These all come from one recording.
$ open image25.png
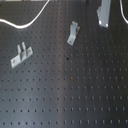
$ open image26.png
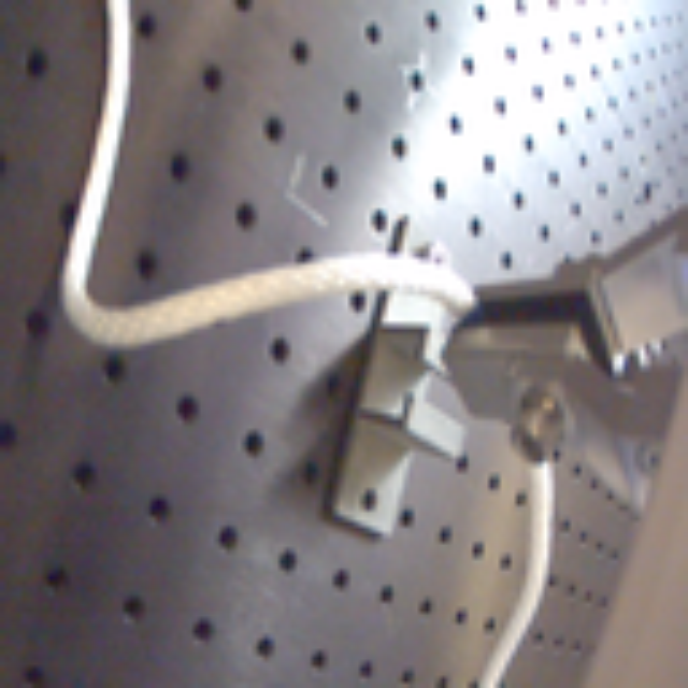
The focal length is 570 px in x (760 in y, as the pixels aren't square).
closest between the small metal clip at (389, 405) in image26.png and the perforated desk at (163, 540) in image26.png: perforated desk
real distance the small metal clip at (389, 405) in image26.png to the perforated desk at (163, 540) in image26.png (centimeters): 9
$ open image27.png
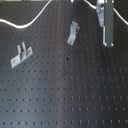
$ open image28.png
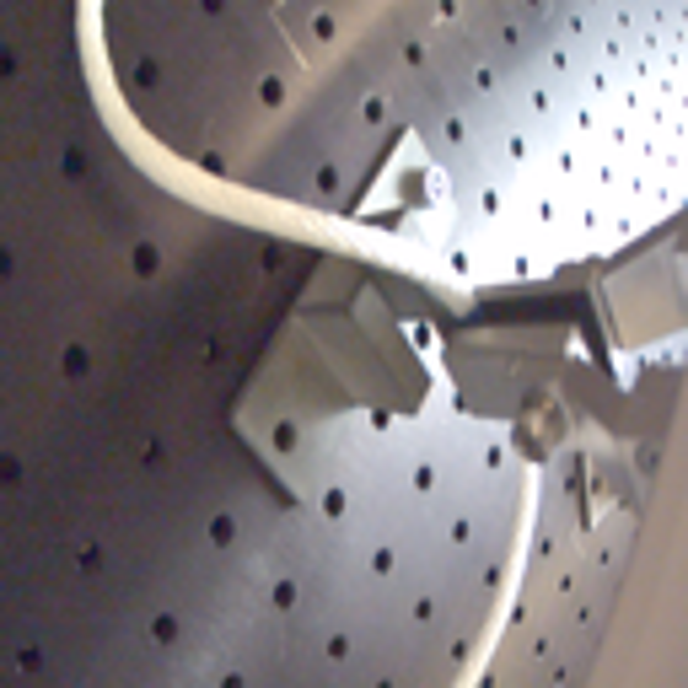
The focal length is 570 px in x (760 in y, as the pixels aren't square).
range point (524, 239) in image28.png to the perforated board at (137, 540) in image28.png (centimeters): 16
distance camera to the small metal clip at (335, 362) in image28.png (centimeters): 15
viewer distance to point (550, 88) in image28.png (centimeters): 22
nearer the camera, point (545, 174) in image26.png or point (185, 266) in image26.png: point (185, 266) in image26.png
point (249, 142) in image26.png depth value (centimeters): 17
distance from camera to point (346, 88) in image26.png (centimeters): 20
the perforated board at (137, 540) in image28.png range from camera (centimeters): 13
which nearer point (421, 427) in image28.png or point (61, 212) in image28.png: point (61, 212) in image28.png
